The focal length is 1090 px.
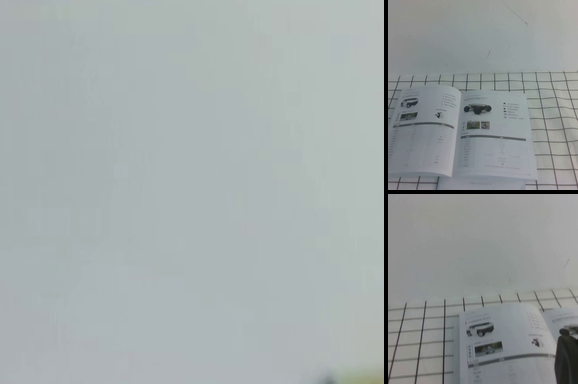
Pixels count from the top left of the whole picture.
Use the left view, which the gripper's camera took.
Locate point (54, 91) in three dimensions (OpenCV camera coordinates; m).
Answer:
(-0.074, -0.055, 0.590)

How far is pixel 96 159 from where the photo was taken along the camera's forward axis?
0.613 meters

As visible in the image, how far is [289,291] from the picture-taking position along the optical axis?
0.672m

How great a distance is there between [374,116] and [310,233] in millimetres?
81

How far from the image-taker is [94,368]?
2.226ft

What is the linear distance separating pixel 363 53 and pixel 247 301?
17.0 cm

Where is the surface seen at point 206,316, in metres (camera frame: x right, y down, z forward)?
(0.009, 0.076, 0.673)

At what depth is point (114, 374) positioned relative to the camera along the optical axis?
0.682m

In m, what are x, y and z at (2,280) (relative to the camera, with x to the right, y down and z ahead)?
(-0.111, 0.052, 0.641)

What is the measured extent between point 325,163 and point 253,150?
4.4 cm

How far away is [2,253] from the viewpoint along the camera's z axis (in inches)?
24.91

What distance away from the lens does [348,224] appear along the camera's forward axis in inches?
25.81

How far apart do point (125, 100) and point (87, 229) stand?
0.276 ft

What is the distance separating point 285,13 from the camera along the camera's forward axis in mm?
587

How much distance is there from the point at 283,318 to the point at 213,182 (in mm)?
108

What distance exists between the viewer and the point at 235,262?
2.155ft

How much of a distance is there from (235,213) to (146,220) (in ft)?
0.171

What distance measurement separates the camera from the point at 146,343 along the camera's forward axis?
0.675 metres
